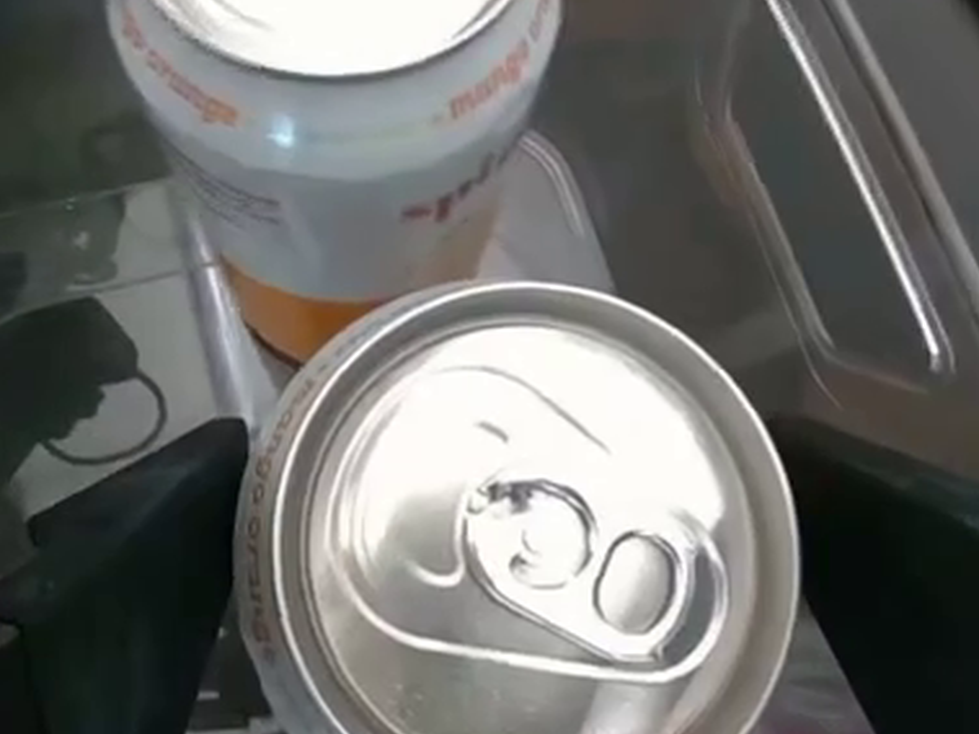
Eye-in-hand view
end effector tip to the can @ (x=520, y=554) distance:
1 inch
